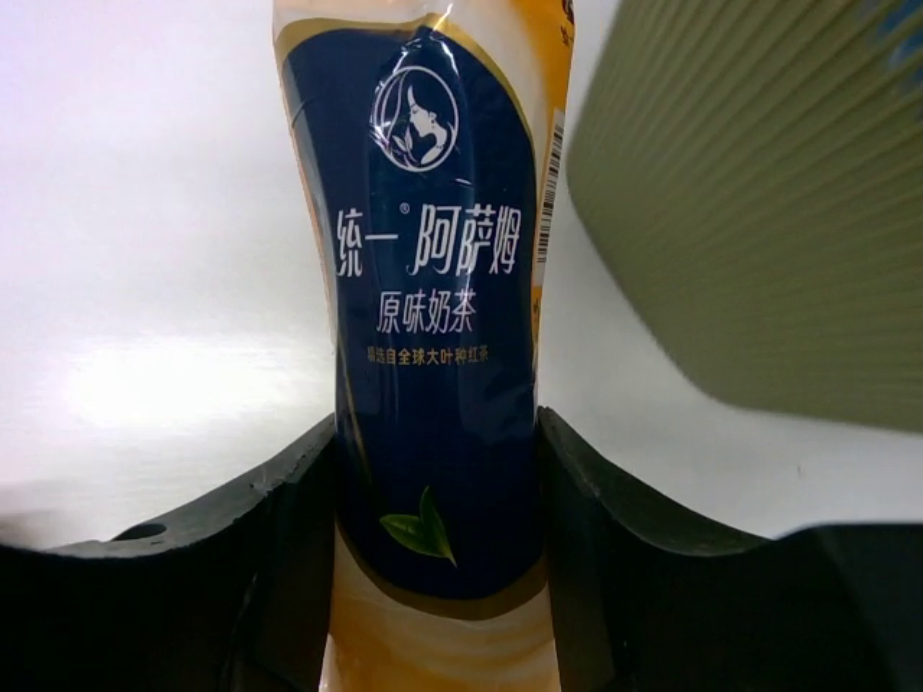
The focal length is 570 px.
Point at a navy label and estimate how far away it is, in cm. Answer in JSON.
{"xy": [414, 144], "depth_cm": 9.8}
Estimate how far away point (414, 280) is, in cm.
10.2
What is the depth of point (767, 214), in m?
0.148
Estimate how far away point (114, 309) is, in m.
0.280
